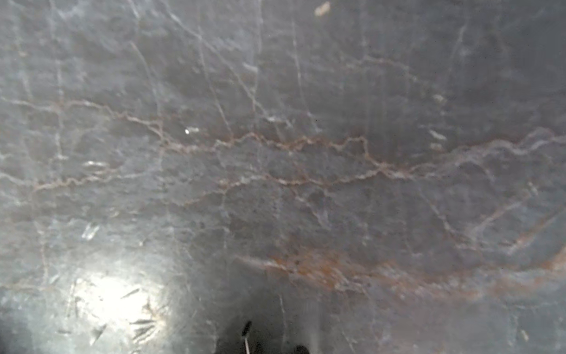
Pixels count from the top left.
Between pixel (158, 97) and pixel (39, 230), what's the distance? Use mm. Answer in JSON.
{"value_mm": 51}

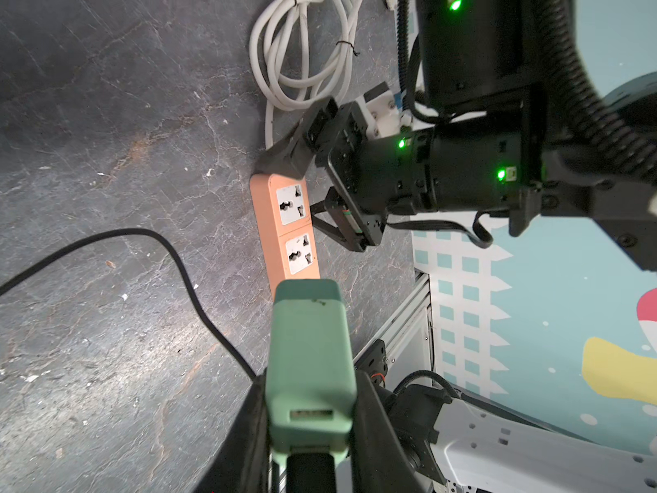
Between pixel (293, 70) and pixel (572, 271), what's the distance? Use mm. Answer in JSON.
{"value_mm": 507}

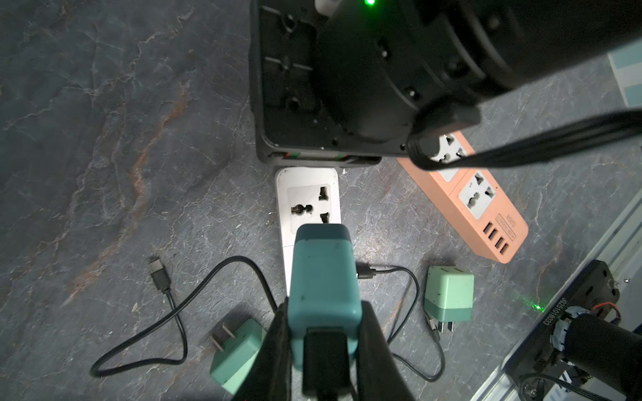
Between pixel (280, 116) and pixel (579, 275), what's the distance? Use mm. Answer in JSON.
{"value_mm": 438}

